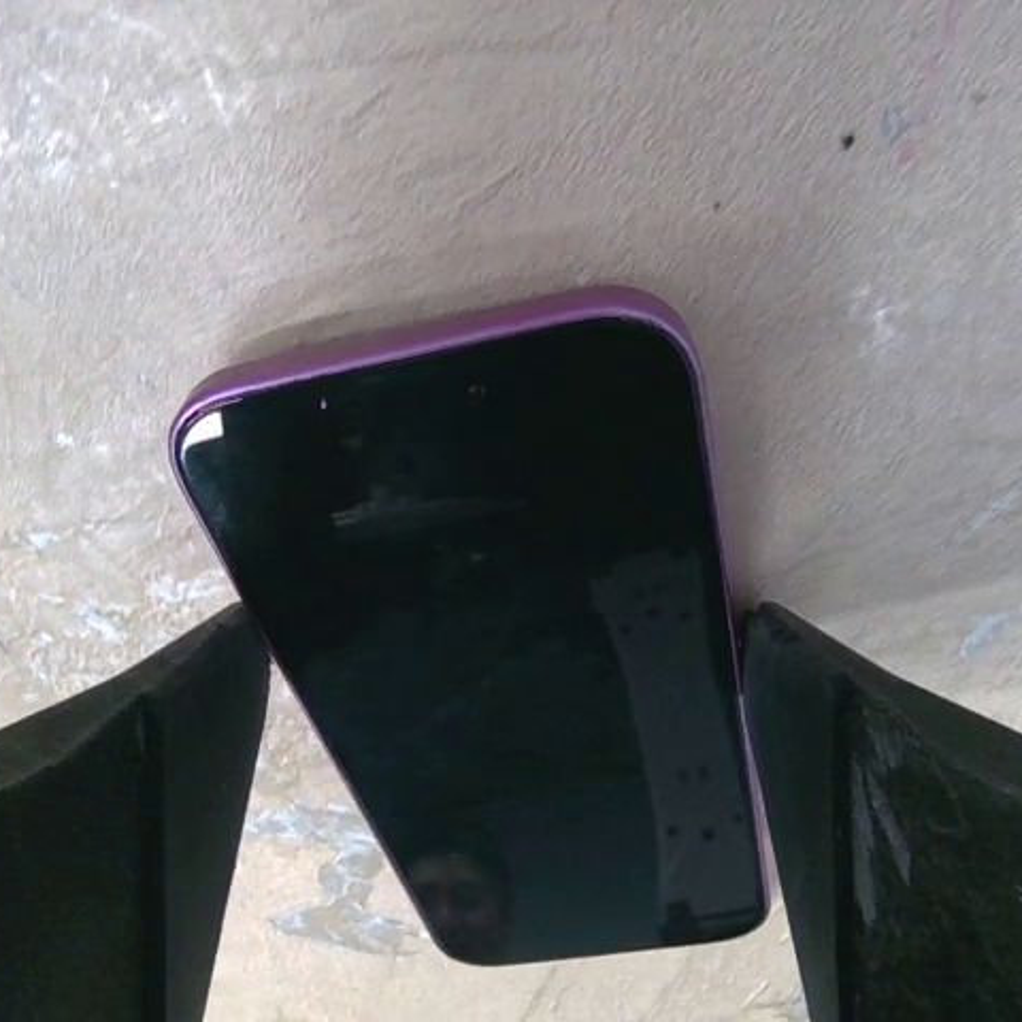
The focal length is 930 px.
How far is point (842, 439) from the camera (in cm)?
13.1
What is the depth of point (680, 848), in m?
0.171
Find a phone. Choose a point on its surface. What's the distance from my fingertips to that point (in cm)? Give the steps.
Where the fingertips would meet: pixel (505, 621), depth ≈ 15.0 cm
Phone: pixel (443, 473), depth ≈ 12.5 cm
Forward = object depth - fingertip depth = 12.5 - 15.0 = -2.5 cm
Right of the fingertips ≈ -0.8 cm
Down from the fingertips ≈ -2.2 cm
Distance = √(forward² + right² + down²) = √((-2.5)² + (-0.8)² + (-2.2)²) = 3.4 cm
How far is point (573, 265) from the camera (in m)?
0.118
